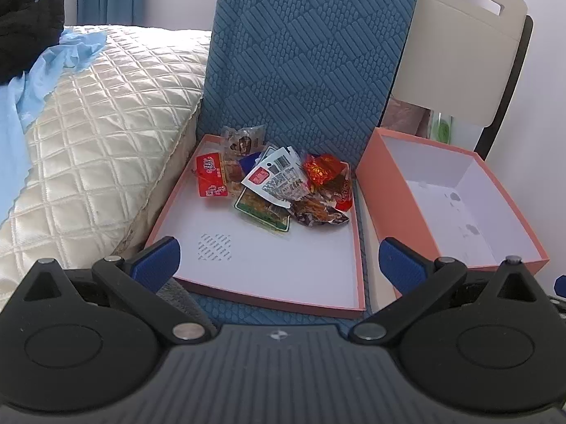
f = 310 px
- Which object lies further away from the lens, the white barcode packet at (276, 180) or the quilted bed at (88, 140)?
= white barcode packet
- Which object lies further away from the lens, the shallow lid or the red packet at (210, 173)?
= red packet
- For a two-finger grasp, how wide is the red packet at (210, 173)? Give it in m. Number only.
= 0.053
